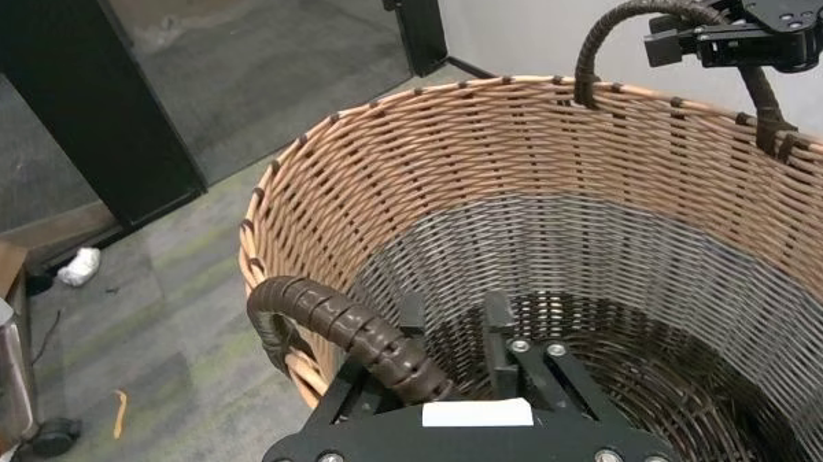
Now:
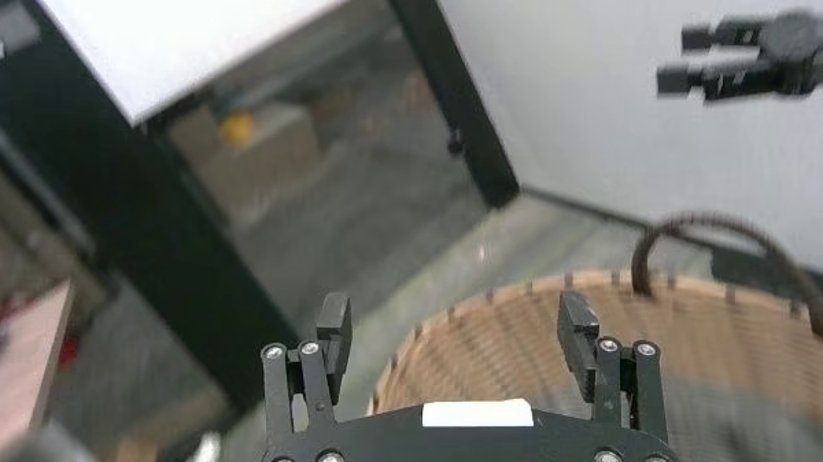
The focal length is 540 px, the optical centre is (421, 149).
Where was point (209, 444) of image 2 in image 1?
[86, 259]
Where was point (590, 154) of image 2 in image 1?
[526, 32]
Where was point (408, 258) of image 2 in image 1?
[321, 109]
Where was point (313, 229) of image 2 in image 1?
[225, 59]
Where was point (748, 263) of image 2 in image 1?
hidden
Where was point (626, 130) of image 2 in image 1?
[568, 12]
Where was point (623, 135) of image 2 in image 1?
[564, 16]
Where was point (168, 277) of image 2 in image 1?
[51, 78]
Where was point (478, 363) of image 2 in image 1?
[394, 157]
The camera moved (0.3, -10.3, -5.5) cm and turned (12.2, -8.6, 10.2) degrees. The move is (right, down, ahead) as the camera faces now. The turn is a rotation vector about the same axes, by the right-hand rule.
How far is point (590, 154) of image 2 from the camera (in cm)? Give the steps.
Same point in image 1: (526, 32)
Lens distortion: small
Corrected for the turn = (526, 32) rotated by (-12.2, 8.6, -10.2) degrees = (596, 122)
Parallax in y = 122 - 154 = -32 px
Pixels from centre = 122 - 149 = -27 px
Depth = (focal length * move down - pixels from centre * move ahead) / parallax = (540 * (-10.3) - (-27) * (-5.5)) / (-32) = (-5562 - 148.5) / (-32) = -5710.5 / (-32) = 178.5 cm
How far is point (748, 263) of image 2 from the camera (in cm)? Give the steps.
Same point in image 1: hidden, so can't triangulate
Depth by eye: about 130.8 cm
